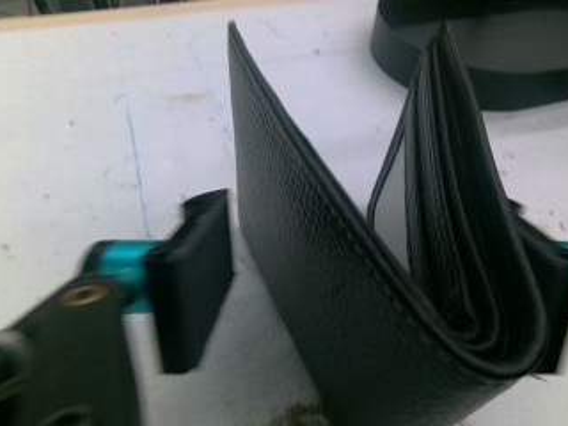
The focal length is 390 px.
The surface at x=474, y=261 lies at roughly 7.8 cm from the camera.
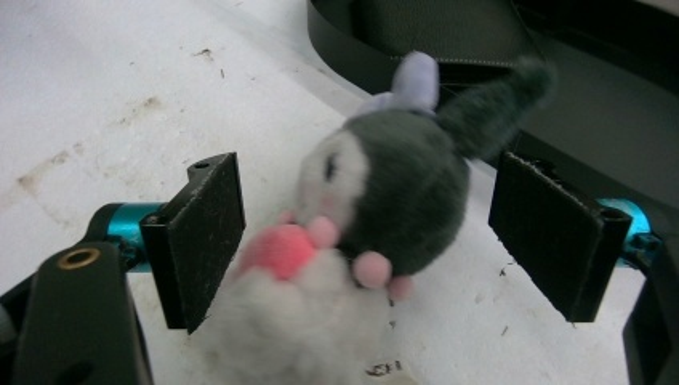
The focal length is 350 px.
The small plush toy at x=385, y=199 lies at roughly 10.1 cm from the camera.
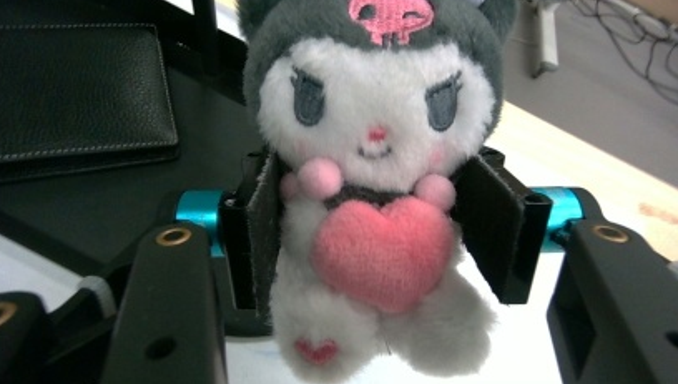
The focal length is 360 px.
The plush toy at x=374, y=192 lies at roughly 9.6 cm from the camera.
